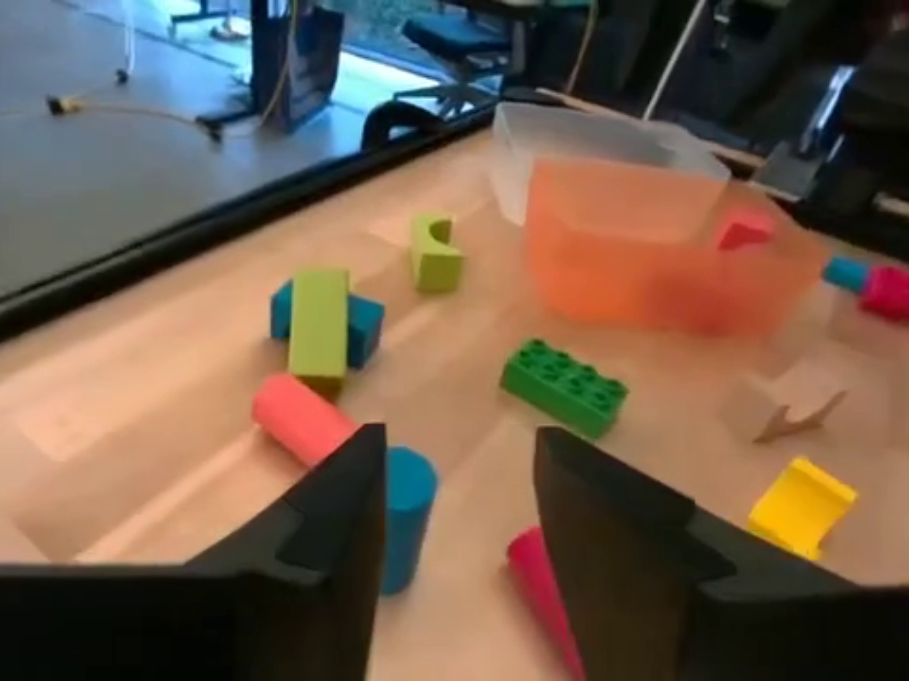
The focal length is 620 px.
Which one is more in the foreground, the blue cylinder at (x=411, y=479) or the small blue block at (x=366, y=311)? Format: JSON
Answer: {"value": "blue cylinder"}
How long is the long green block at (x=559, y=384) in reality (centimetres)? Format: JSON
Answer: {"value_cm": 6.4}
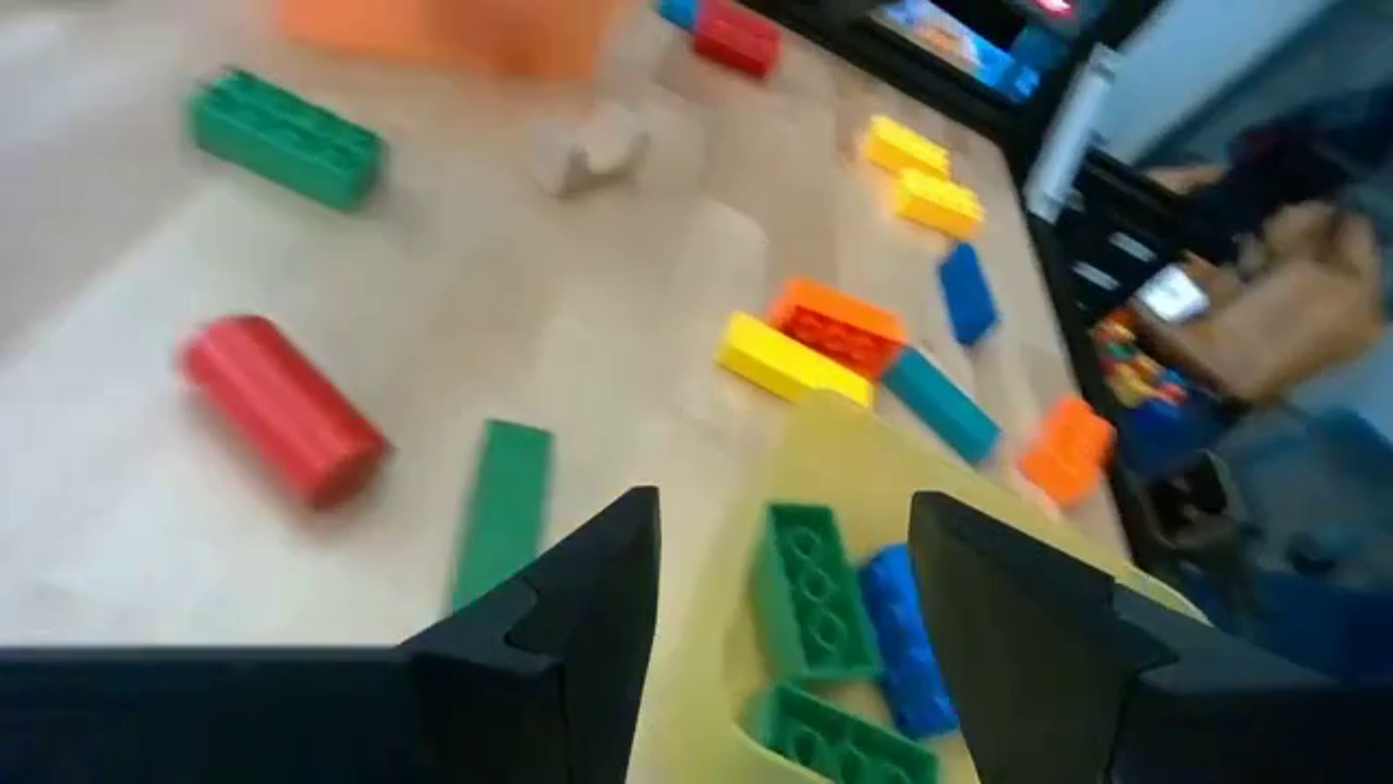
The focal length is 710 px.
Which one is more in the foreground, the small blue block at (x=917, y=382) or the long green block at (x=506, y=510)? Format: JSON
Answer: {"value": "long green block"}
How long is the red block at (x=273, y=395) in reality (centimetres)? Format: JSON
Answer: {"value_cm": 6.4}
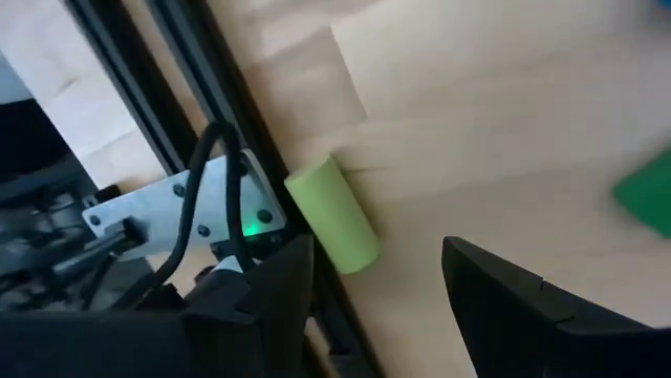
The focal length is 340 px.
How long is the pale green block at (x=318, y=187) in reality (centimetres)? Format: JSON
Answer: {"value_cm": 6.2}
